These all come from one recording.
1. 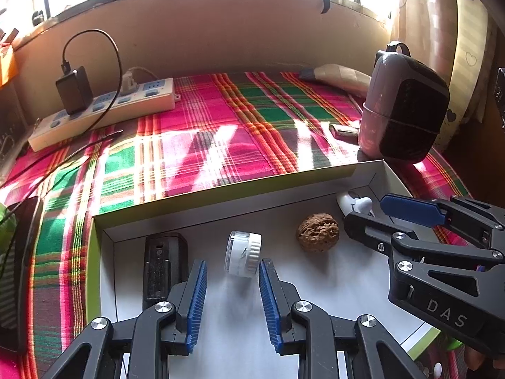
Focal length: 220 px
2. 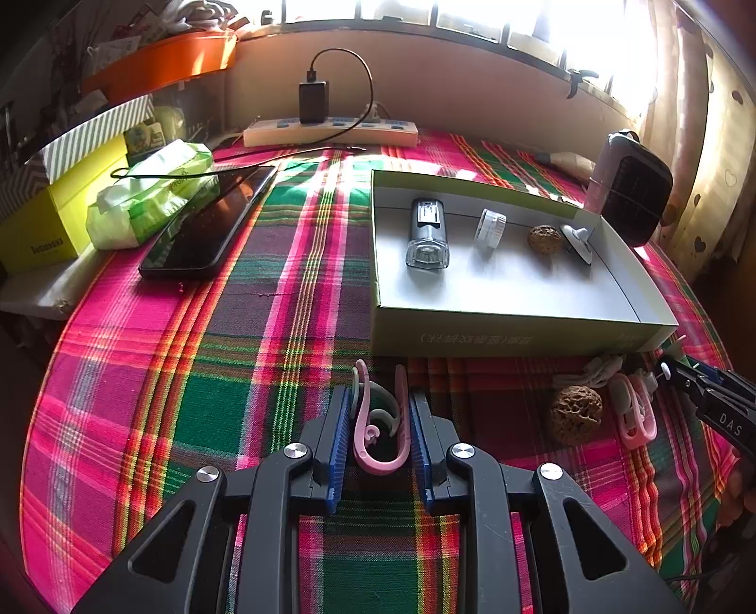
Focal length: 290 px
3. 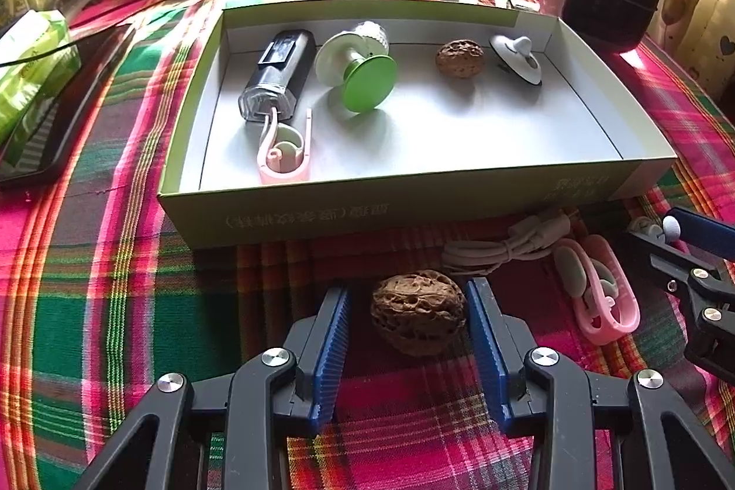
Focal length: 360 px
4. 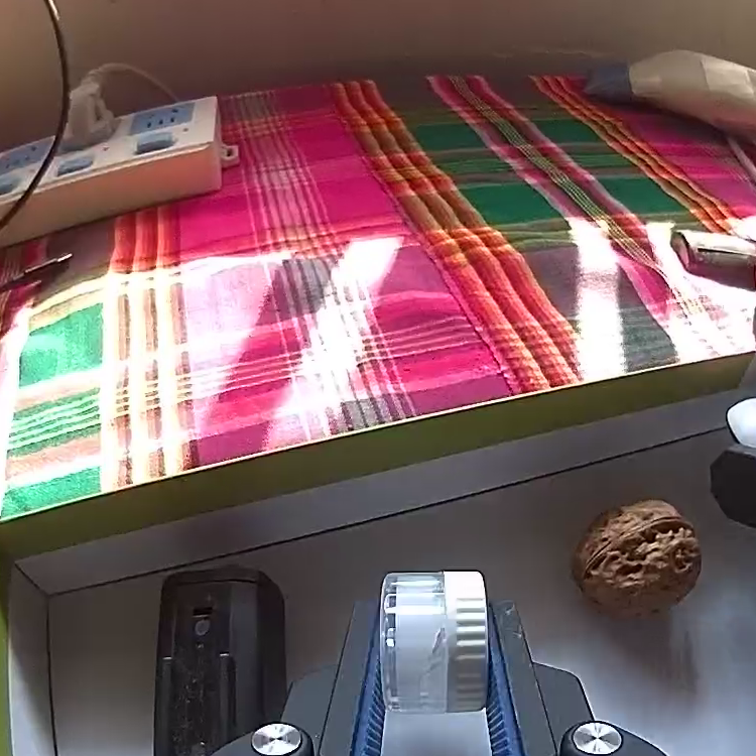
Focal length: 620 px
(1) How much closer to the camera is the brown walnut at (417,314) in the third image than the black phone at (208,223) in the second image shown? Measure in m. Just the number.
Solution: 0.089
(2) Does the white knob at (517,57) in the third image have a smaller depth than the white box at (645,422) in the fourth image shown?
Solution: No
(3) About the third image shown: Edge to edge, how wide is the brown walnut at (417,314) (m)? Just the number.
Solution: 0.030
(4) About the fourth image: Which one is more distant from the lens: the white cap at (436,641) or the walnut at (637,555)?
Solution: walnut
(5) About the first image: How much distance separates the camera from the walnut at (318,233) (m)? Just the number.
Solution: 0.131
